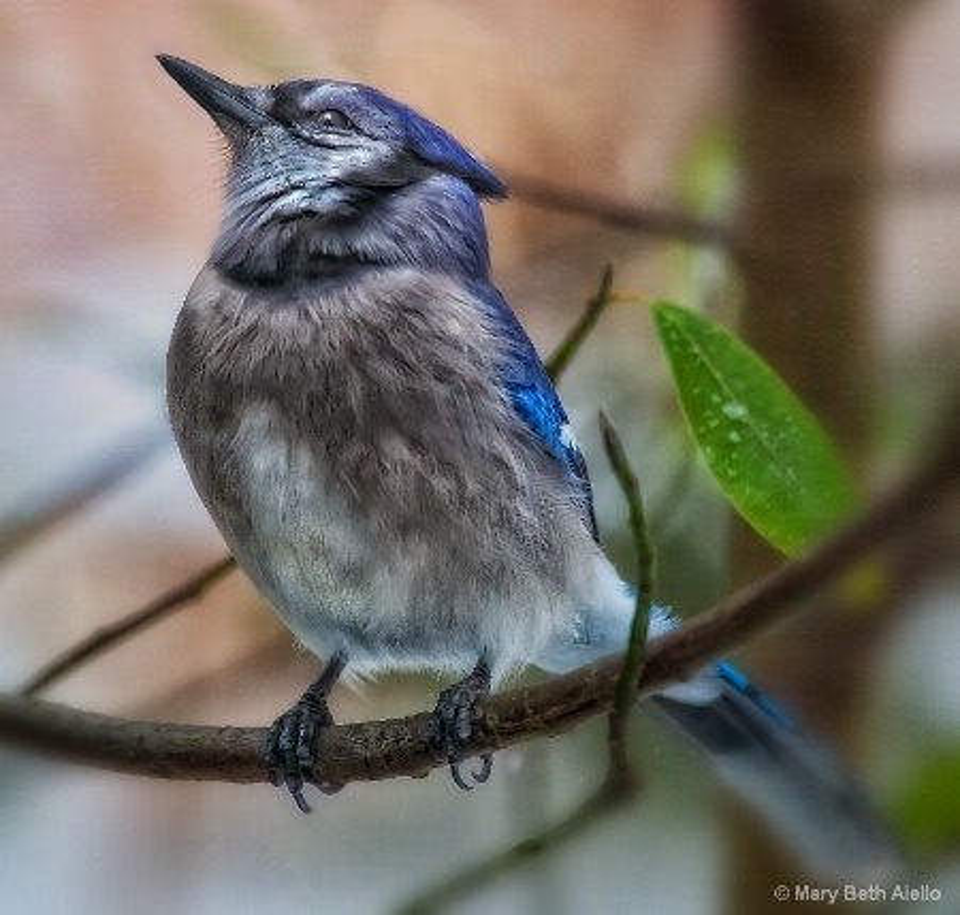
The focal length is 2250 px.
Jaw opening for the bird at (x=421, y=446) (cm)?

8.1 cm.

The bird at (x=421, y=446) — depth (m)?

0.494 m.

